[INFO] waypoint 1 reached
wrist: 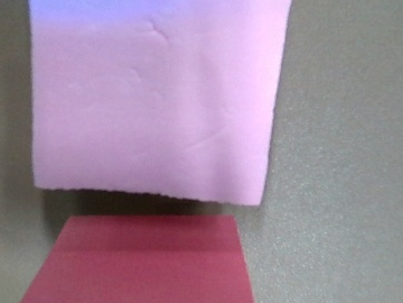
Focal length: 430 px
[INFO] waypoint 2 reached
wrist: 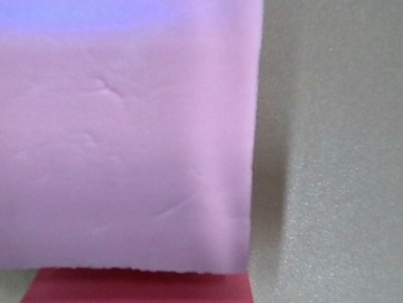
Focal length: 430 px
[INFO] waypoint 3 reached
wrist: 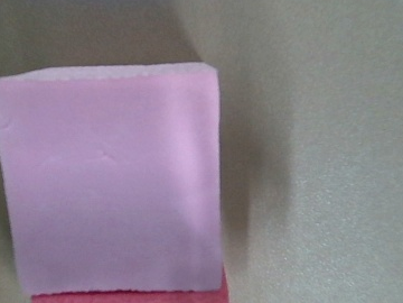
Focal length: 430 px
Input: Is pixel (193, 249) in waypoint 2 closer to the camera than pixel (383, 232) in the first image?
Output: yep
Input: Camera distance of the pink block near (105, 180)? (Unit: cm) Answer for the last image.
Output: about 11.7 cm
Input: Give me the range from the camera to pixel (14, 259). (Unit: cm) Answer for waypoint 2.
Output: about 9.5 cm
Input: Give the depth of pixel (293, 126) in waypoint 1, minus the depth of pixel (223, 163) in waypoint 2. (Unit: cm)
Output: 7.8 cm
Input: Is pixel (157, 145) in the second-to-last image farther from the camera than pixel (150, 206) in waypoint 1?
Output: nope
